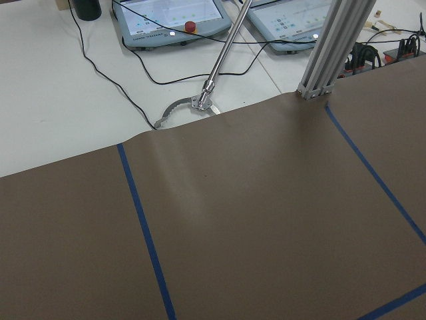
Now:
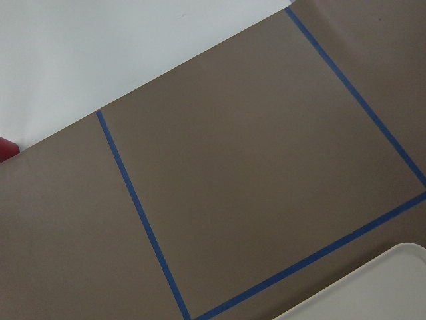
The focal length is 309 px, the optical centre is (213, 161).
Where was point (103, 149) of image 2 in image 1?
out of view
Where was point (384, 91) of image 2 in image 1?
[184, 258]
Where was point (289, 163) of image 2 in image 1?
out of view
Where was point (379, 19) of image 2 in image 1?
[204, 176]
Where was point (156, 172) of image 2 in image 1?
out of view
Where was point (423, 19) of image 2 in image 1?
[246, 184]
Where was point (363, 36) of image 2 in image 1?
[183, 191]
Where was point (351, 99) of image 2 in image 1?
[147, 263]
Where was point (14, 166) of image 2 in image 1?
out of view
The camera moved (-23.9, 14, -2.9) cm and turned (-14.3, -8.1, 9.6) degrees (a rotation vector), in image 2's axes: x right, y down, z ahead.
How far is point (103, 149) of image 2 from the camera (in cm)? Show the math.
In image 1: out of view, so can't triangulate
Depth ≈ 54.7 cm
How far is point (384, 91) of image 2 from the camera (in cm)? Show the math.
In image 1: (184, 258)
Lens distortion: small
With the camera's turn undone = (184, 258) rotated by (14.3, 8.1, -9.6) degrees = (238, 178)
Disparity in x = 238 - 384 = -146 px
Pixels from centre = 238 - 213 = 25 px
Depth = (focal length * move right - pixels from centre * move ahead) / disparity = (309 * (-23.9) - 25 * (-2.9)) / (-146) = (-7385.1 - (-72.5)) / (-146) = -7312.6 / (-146) = 50.1 cm
